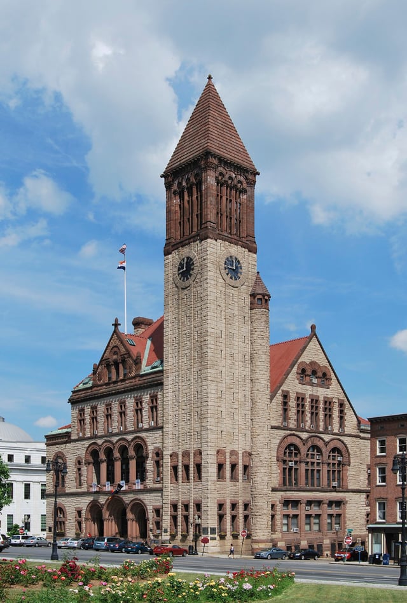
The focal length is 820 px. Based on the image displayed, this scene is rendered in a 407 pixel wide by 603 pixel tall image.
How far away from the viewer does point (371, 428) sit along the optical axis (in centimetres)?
7319

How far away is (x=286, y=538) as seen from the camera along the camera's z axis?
79.3m

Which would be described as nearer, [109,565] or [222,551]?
[109,565]

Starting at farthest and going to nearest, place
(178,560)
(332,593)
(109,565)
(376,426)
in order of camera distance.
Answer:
(376,426) > (178,560) > (109,565) > (332,593)

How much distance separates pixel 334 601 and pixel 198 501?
45.7 metres

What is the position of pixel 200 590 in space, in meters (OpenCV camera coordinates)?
(-0.10, 10.24, 29.17)

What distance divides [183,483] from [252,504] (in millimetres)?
6721

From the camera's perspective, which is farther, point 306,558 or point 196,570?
point 306,558

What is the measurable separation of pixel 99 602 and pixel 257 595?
7.11m

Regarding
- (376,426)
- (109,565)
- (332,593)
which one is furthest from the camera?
(376,426)

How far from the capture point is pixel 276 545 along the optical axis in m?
77.6

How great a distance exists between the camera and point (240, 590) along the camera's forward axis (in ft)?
100.0

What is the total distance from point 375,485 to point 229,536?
1394 cm

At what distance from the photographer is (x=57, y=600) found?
25.0 metres

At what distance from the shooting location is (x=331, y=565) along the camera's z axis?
59.7 metres

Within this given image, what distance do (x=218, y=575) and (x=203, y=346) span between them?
38326 mm

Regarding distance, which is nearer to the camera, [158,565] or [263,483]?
[158,565]

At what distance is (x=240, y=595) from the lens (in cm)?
3033

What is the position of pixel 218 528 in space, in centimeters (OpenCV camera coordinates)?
(135, 2055, 7444)

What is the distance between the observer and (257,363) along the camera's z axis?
7969 centimetres

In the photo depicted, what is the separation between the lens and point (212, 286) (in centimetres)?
7856

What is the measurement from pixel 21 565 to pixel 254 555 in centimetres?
4176

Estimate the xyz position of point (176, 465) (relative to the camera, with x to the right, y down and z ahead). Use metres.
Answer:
(-2.58, 15.62, 78.56)
